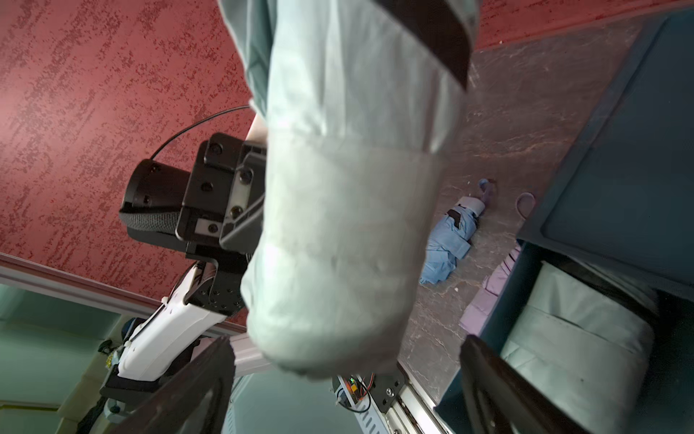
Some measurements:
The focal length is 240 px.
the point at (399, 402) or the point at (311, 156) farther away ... point at (399, 402)
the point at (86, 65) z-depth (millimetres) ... 421
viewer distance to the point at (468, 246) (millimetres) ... 436
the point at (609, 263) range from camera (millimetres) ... 147
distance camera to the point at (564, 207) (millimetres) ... 177
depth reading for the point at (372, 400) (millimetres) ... 433
